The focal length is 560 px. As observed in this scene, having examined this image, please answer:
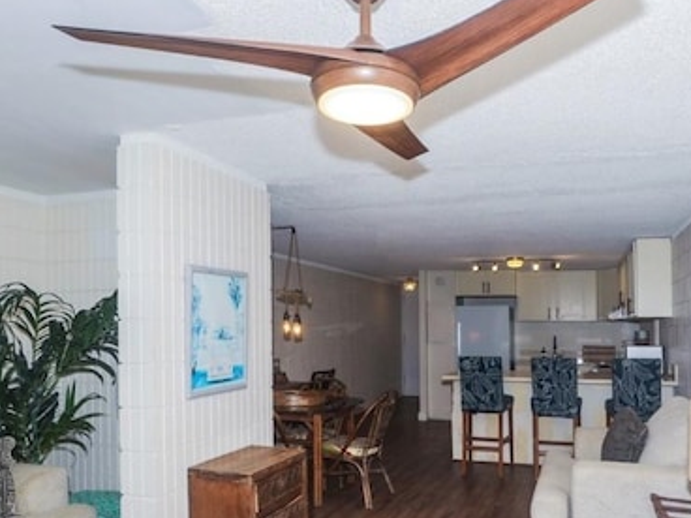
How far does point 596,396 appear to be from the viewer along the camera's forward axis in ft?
17.9

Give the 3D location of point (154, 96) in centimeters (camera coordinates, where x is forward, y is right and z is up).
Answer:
(243, -75, 65)

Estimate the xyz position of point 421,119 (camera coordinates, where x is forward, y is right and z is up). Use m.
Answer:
(2.45, 0.34, 0.60)

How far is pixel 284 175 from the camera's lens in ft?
11.4

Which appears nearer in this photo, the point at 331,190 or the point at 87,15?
the point at 87,15

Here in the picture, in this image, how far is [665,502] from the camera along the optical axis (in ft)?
8.54

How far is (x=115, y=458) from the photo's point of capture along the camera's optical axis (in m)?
4.00

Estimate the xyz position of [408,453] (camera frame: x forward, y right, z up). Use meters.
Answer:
(6.16, 0.73, -2.22)

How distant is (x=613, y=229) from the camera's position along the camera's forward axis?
4779mm

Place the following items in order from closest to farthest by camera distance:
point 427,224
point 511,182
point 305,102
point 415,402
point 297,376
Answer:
point 305,102 → point 511,182 → point 427,224 → point 297,376 → point 415,402

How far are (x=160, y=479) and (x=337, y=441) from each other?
2174 millimetres

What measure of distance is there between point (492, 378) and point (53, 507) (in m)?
3.55

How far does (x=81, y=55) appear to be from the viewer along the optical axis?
2.07 meters

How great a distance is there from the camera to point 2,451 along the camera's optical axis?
10.2ft

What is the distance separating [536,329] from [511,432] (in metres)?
3.02

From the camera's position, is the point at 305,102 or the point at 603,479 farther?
the point at 603,479

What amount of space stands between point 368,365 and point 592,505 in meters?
6.45

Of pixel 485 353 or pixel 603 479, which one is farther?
pixel 485 353

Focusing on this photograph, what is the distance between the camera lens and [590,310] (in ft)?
25.4

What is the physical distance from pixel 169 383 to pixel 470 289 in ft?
19.8

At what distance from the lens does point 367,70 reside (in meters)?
1.25

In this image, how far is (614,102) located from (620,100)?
23mm

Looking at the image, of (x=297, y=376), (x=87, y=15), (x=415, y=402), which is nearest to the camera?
(x=87, y=15)
